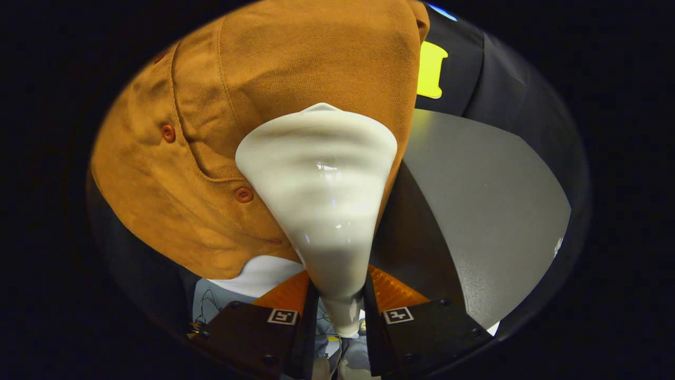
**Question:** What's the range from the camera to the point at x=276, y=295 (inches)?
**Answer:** roughly 3.5in

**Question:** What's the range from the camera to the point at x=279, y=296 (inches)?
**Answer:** roughly 3.5in

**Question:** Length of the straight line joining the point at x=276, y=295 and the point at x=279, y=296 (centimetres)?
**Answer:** roughly 0.3cm

